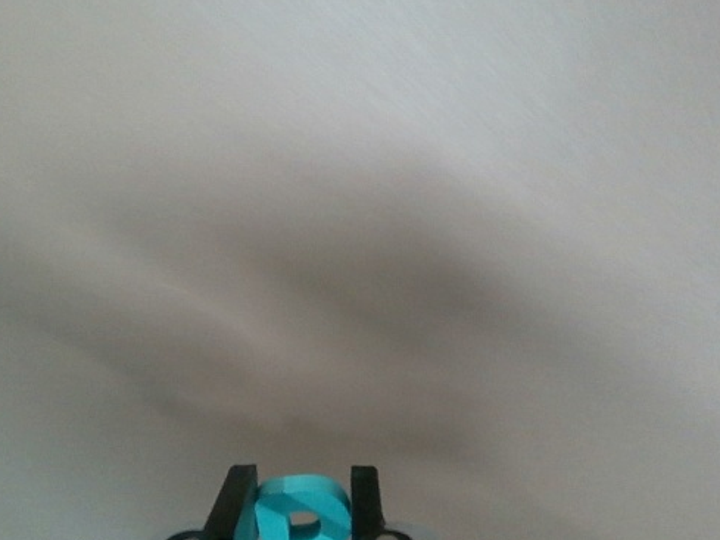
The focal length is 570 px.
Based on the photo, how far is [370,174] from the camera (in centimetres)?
19.4

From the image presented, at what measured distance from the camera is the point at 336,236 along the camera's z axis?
199 millimetres

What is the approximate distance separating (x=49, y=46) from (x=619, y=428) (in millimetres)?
242

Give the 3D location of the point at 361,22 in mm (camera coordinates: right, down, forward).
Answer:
(0, -79, 183)

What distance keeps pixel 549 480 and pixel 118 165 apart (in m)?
0.197

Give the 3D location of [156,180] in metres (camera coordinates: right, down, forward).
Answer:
(-0.072, -0.032, 0.198)

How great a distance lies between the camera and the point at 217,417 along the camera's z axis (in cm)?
21.8

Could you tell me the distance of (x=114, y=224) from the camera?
0.203 meters

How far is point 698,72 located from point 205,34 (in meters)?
0.156

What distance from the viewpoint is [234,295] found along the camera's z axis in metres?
0.206

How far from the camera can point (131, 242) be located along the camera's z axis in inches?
8.03

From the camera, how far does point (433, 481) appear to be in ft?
0.720

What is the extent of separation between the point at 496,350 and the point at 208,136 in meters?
0.126

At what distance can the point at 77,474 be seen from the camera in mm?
229

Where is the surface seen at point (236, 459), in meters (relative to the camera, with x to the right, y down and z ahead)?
(-0.049, 0.075, 0.222)

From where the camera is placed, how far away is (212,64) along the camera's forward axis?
18.8 centimetres

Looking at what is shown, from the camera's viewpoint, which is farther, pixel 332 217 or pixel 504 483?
pixel 504 483

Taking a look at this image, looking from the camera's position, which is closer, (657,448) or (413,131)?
(413,131)

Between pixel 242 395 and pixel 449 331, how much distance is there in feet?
0.269

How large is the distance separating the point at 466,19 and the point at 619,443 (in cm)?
15.9
